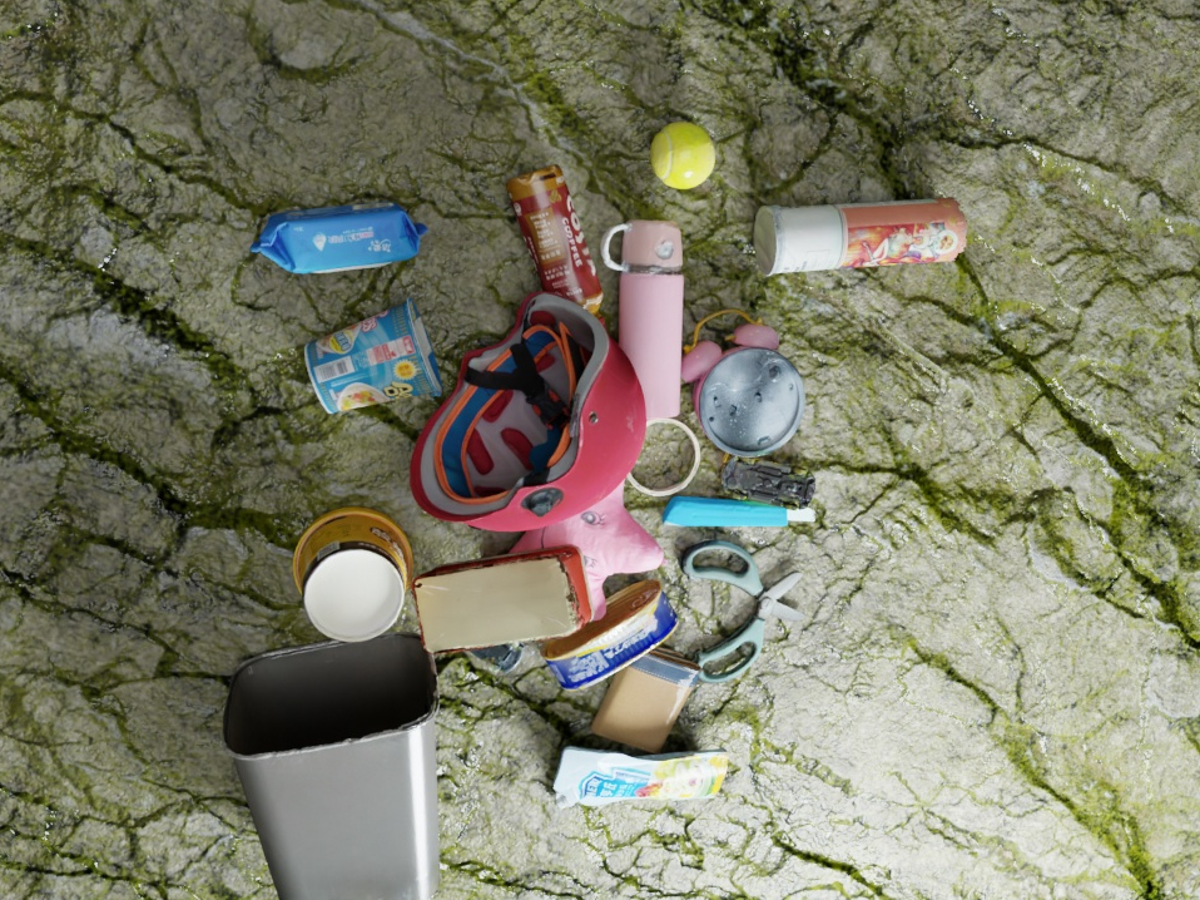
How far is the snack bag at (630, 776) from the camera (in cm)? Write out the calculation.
Edge pixels: (556, 776), (725, 776)
Physical span parallel to the image plane ≈ 18.8 cm
Apparent span = 725 - 556 = 169 px
Focal length ≈ 1150 px
Depth = focal length * physical span / apparent span = 1150 * 18.8 / 169 = 127.9 cm
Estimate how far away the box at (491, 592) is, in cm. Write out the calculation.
Edge pixels: (417, 614), (587, 589)
Physical span parallel to the image plane ≈ 17.1 cm
Apparent span = sqrt((587 - 417)^2 + (614 - 589)^2) = 172 px
Depth = focal length * physical span / apparent span = 1150 * 17.1 / 172 = 114.3 cm
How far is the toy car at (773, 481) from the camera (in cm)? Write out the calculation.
Edge pixels: (721, 472), (815, 492)
Physical span parallel to the image plane ≈ 10.5 cm
Apparent span = sqrt((815 - 721)^2 + (492 - 472)^2) = 96 px
Depth = focal length * physical span / apparent span = 1150 * 10.5 / 96 = 125.8 cm
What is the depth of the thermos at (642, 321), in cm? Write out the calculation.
Edge pixels: (643, 220), (649, 422)
Physical span parallel to the image plane ≈ 20.5 cm
Apparent span = sqrt((649 - 643)^2 + (422 - 220)^2) = 202 px
Depth = focal length * physical span / apparent span = 1150 * 20.5 / 202 = 116.7 cm
